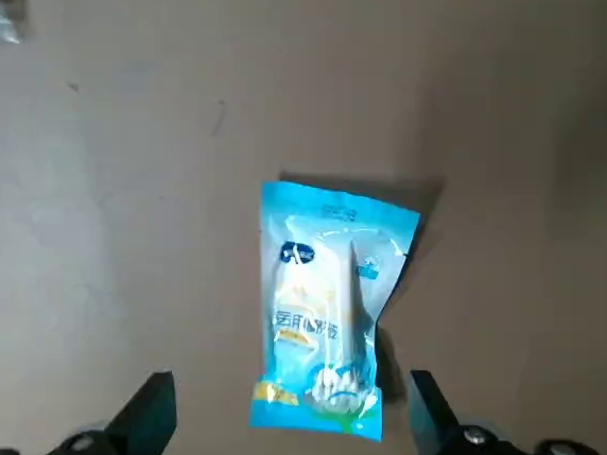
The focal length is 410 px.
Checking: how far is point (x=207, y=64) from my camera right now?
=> Somewhere near 23.0 centimetres.
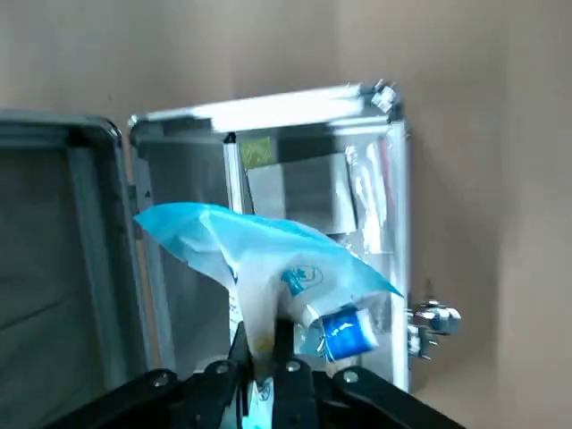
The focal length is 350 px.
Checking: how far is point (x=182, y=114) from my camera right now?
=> Somewhere near 19.6 centimetres.
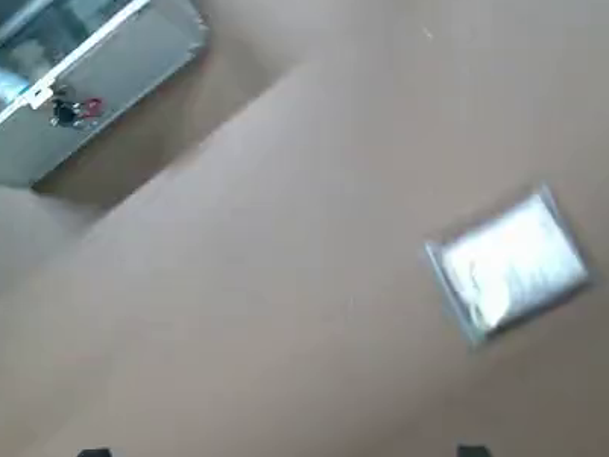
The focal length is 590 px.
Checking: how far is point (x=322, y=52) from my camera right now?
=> Somewhere near 53.5 centimetres.
